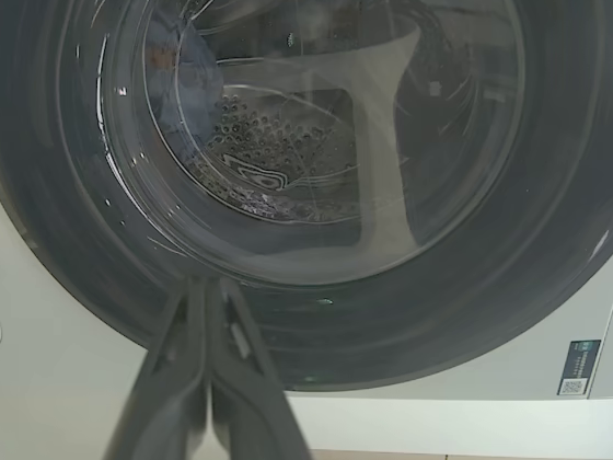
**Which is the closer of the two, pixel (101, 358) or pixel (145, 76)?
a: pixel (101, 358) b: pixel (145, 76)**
b

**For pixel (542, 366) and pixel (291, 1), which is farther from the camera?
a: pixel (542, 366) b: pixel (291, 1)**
a

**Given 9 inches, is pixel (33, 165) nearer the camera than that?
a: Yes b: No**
b

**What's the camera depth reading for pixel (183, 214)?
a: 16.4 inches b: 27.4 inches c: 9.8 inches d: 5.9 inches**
a

